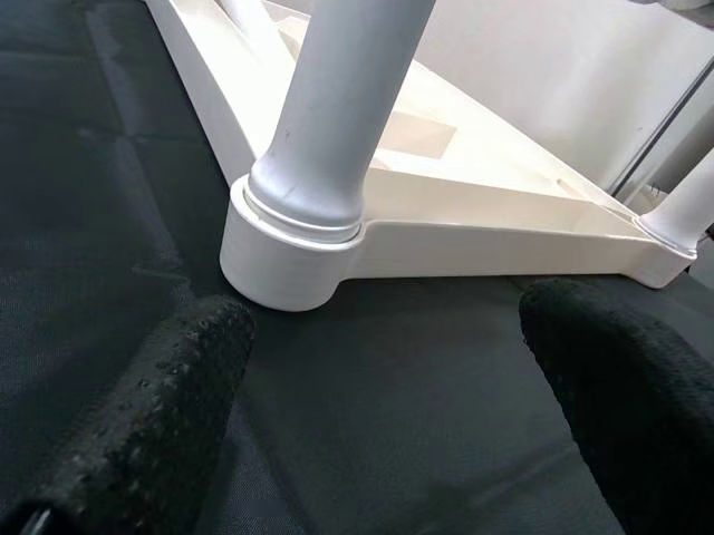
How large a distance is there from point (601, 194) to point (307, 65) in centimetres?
39.8

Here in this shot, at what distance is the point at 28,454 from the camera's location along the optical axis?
0.377ft

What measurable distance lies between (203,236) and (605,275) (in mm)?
321

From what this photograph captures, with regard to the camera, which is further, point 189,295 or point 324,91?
point 189,295

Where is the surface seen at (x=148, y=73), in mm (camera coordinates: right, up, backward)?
(-164, 148, -346)

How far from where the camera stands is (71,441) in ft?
0.173

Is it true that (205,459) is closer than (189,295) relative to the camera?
Yes

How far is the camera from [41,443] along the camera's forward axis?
118mm

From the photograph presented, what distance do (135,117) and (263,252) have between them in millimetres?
172

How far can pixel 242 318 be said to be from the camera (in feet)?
0.315

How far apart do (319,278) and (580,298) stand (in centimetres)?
11.6

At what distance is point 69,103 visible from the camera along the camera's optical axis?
26.2 cm

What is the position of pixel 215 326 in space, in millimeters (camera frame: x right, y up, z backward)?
(-27, -11, -82)

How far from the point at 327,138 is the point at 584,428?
0.118 m

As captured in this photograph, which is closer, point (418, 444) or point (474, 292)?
point (418, 444)

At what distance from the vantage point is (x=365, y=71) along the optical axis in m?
0.144

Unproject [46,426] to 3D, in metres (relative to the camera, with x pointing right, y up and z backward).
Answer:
(-0.085, -0.043, -0.122)

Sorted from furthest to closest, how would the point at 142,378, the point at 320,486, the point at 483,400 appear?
the point at 483,400 → the point at 320,486 → the point at 142,378

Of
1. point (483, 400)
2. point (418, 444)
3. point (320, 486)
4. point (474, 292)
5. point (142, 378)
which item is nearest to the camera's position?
point (142, 378)

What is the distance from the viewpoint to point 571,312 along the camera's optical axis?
0.277 feet

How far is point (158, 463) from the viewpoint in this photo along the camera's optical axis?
2.30 inches

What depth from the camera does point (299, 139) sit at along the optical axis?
15.9 cm

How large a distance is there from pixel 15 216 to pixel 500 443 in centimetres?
21.2
